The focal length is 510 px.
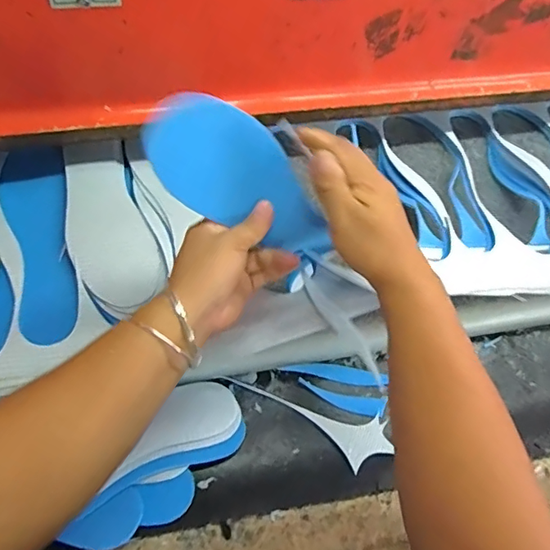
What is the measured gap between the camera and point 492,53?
2.027ft

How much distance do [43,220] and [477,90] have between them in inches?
21.63

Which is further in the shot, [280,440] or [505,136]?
[505,136]

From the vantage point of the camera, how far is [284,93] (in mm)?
597

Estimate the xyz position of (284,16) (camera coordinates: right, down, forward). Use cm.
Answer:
(0.9, -25.9, 51.2)

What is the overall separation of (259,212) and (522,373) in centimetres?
37.6

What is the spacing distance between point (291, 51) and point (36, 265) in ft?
1.181

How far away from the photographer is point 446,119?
0.701 m

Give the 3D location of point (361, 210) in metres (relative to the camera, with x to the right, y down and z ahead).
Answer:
(0.063, -0.047, 0.377)

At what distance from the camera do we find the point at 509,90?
650 millimetres

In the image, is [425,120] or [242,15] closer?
[242,15]

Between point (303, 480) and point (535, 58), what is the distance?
1.850ft

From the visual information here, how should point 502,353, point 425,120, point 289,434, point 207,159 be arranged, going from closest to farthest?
point 207,159 < point 289,434 < point 502,353 < point 425,120

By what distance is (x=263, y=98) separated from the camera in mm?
594

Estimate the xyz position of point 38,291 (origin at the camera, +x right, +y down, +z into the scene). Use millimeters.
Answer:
(-252, 18, 548)

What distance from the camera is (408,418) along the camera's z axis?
14.30 inches

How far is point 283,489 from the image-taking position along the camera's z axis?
1.671 feet

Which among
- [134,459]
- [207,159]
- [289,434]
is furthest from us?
[289,434]

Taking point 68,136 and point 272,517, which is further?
point 68,136

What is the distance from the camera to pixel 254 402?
561mm

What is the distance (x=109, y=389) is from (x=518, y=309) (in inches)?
18.70

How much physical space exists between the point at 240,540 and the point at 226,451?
0.266 feet

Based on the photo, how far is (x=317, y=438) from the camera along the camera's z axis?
0.541m
